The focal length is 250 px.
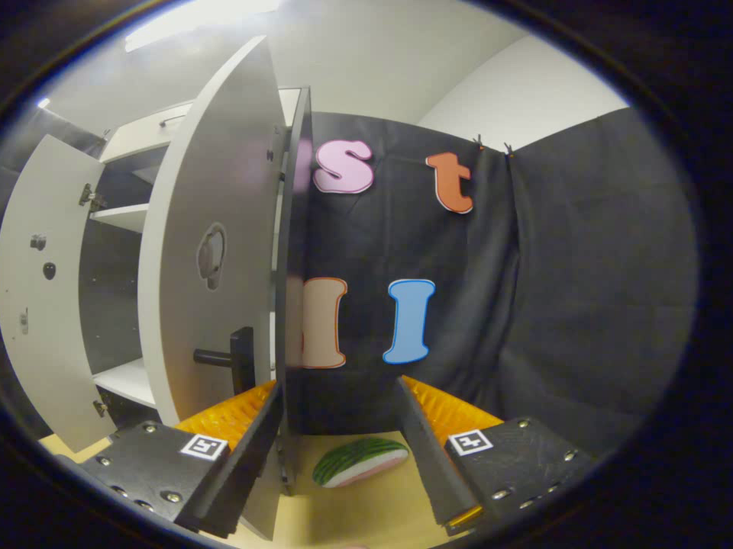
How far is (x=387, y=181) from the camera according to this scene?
751mm

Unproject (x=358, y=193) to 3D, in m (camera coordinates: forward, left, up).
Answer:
(0.731, 0.020, 0.290)

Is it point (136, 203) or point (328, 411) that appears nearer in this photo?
point (136, 203)

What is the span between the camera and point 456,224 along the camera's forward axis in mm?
807

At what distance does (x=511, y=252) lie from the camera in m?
0.84

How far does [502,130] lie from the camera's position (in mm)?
944

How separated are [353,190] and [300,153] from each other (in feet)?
1.20

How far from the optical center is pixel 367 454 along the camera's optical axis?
1.749 ft

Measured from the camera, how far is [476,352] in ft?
2.72

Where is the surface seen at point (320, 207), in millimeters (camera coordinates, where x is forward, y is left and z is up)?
(705, 135, 230)

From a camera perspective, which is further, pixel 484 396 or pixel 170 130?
pixel 484 396

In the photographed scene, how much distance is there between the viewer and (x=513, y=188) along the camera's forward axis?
2.846ft

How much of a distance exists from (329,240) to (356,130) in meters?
0.48

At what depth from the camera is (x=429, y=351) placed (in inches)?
31.57

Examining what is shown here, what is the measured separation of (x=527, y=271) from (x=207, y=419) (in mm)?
1006

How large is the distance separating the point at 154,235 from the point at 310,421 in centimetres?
88.3

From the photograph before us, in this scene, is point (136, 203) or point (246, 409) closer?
point (246, 409)

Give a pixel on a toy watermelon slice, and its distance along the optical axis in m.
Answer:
[360, 461], 0.502 m
